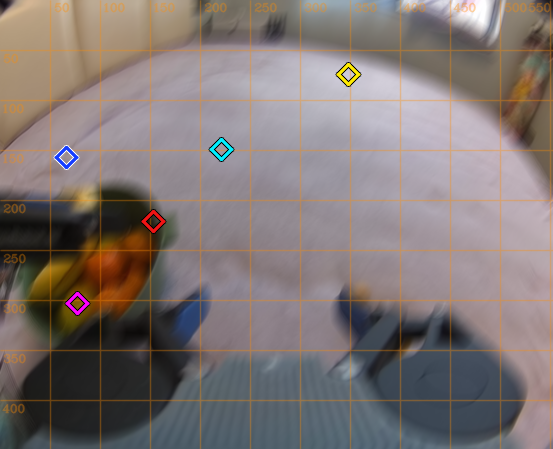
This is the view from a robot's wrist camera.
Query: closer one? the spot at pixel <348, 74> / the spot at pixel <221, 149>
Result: the spot at pixel <221, 149>
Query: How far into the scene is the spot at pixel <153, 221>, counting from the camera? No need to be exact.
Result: ~254 millimeters
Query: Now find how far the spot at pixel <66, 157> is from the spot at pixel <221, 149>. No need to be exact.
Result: ~382 millimeters
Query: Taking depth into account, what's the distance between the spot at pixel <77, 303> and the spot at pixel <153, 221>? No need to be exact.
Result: ~121 millimeters
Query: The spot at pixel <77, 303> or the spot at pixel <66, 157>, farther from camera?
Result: the spot at pixel <66, 157>
